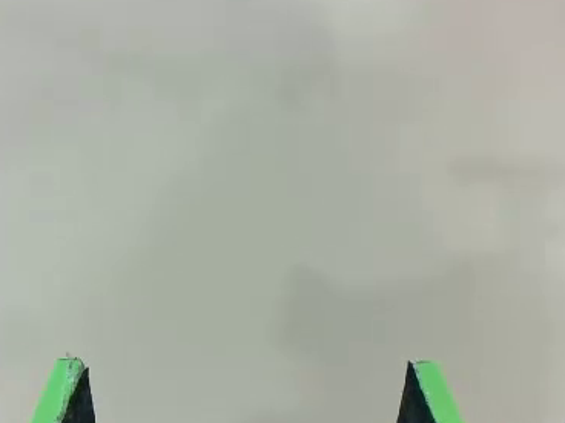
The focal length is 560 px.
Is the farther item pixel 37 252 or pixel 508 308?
pixel 508 308

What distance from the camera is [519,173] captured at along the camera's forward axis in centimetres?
32.1

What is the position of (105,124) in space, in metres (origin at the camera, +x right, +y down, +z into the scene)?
(-0.096, -0.048, 0.289)

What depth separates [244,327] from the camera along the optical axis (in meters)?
0.296

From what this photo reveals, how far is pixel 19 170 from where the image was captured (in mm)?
282

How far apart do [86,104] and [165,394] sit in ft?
0.543

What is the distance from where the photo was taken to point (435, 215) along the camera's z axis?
0.312 metres

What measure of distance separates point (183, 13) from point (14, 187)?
0.447 ft

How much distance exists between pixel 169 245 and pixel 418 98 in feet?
0.538

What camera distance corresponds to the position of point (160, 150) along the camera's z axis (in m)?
0.293

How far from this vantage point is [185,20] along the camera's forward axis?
0.297 m

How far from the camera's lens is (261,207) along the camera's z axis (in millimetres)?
299

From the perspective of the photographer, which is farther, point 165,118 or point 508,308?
point 508,308

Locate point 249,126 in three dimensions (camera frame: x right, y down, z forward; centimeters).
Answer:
(-1.7, -4.6, 30.0)

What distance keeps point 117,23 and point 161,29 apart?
26 mm

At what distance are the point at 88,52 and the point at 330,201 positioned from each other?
159 millimetres

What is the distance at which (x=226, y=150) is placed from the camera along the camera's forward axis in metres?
0.298

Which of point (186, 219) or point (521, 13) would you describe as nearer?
point (186, 219)

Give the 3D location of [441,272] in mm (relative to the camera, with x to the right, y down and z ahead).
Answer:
(92, 34, 312)

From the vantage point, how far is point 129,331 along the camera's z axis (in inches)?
11.31

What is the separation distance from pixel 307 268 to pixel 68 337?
0.137 meters
